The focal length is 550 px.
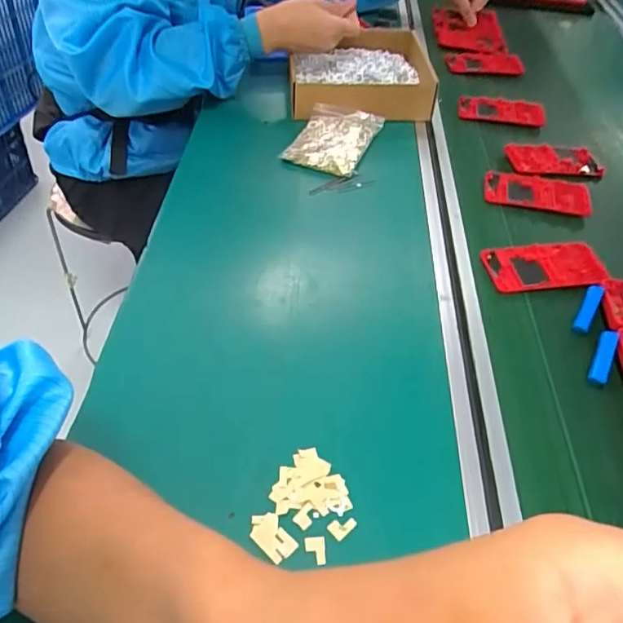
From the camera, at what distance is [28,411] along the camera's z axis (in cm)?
28.1

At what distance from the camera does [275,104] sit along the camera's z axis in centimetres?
82.8

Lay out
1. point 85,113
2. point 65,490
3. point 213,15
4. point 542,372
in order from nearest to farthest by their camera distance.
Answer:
point 65,490 < point 542,372 < point 213,15 < point 85,113

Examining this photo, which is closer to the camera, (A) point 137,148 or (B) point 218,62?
(B) point 218,62

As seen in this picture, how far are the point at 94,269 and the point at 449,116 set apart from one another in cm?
119.7

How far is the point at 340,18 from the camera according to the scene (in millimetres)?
787

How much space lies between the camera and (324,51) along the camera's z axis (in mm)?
833

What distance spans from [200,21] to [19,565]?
0.71 metres

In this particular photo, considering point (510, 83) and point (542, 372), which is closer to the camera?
point (542, 372)

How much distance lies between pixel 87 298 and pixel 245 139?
111.9cm

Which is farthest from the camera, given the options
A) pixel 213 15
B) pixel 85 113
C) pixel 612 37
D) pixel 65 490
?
pixel 612 37

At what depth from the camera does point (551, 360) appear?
1.647 ft

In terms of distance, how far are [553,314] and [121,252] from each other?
1321 mm

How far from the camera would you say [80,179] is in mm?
920

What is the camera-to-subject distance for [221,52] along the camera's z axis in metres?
0.76

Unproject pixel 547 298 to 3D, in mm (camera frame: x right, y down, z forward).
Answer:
(238, -13, 554)

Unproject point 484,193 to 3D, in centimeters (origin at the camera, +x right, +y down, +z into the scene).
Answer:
(21.0, -14.3, 66.7)

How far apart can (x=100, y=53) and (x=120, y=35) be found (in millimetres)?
35

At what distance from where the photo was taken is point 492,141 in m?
0.78

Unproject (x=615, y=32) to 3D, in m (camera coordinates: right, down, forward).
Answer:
(0.674, -0.620, 1.220)

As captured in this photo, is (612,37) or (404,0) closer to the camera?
(404,0)

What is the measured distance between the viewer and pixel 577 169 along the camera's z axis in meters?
0.73

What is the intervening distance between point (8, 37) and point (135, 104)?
0.88 m
